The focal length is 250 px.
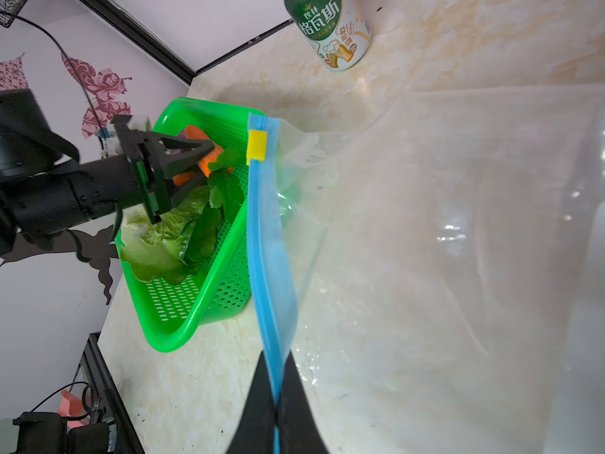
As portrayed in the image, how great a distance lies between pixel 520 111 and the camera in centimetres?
21.5

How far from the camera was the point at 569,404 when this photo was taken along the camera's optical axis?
6.56 inches

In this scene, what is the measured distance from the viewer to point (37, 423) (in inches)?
12.84

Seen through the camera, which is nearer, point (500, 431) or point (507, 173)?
point (500, 431)

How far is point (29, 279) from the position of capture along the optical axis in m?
0.52

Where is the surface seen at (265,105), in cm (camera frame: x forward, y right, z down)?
(42.3, -6.5, -19.5)

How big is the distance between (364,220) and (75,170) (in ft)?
0.97

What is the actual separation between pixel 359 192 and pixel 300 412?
9.17 inches

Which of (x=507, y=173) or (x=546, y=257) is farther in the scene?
(x=507, y=173)

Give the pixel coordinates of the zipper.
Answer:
[268, 255]

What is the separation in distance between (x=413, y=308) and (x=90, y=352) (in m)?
0.75

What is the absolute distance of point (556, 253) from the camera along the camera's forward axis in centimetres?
18.4

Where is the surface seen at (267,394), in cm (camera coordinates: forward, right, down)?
(7.1, -1.0, 4.3)

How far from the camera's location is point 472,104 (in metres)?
0.24

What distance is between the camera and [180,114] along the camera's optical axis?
0.44 m

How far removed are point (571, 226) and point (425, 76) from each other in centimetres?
17.2

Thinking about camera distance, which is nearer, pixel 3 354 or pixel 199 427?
pixel 199 427

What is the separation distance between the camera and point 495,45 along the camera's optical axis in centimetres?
23.8
